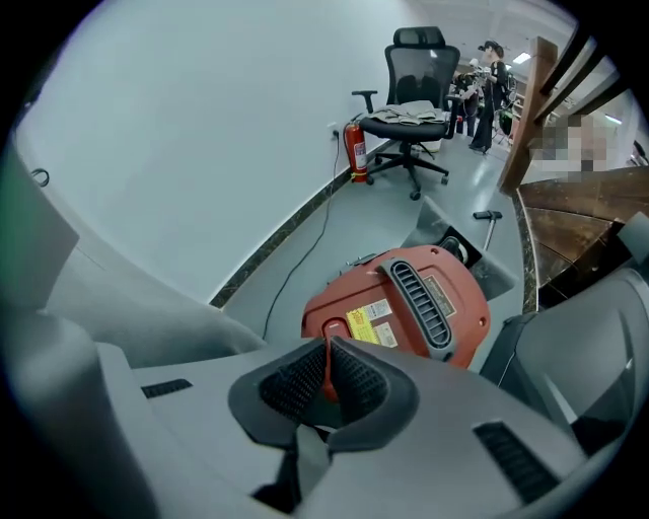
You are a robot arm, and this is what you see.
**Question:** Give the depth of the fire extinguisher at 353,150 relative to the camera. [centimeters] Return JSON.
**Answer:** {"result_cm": 97.7}

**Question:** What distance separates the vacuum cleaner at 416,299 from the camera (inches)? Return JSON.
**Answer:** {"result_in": 5.9}

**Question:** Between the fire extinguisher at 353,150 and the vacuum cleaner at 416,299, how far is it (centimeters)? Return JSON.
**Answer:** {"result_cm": 119.0}

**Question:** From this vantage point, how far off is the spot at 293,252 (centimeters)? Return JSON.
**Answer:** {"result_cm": 89.0}

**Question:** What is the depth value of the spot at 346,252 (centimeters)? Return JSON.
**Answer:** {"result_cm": 82.9}

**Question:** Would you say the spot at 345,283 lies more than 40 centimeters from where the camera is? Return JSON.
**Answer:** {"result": false}

